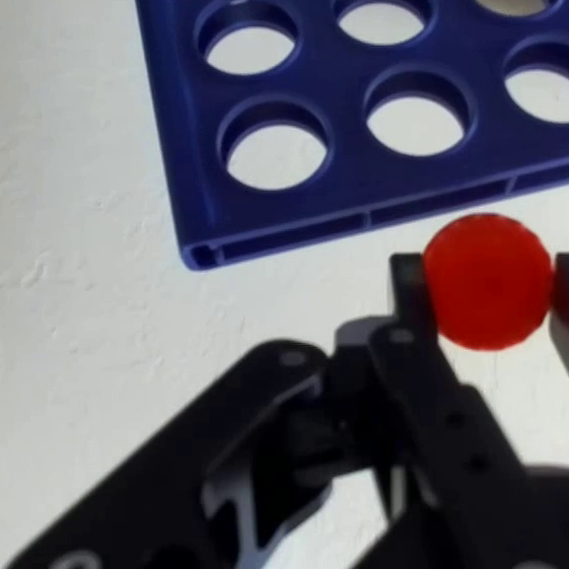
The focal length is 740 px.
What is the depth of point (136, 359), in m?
0.265
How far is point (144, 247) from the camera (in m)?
0.288
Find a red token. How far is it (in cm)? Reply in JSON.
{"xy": [488, 263], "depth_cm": 16.0}
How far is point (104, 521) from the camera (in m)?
0.085
